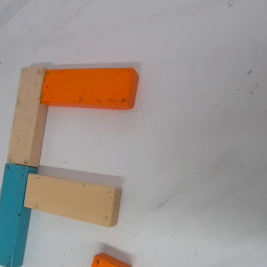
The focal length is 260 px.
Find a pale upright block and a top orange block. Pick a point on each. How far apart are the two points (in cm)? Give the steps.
Pale upright block: at (28, 116), depth ≈ 24.6 cm
Top orange block: at (88, 88), depth ≈ 22.1 cm
Gap in the image plane ≈ 6.1 cm
Depth gap = 24.6 - 22.1 = 2.5 cm
Straight-line distance = √(gap in the image plane² + depth gap²) = √(6.1² + 2.5²) = 6.6 cm
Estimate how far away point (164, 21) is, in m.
0.212
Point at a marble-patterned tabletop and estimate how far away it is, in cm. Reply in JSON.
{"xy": [265, 150], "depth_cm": 17.2}
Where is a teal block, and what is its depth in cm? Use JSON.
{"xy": [10, 217], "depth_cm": 24.3}
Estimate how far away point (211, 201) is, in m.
0.183
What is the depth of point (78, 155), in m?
0.235
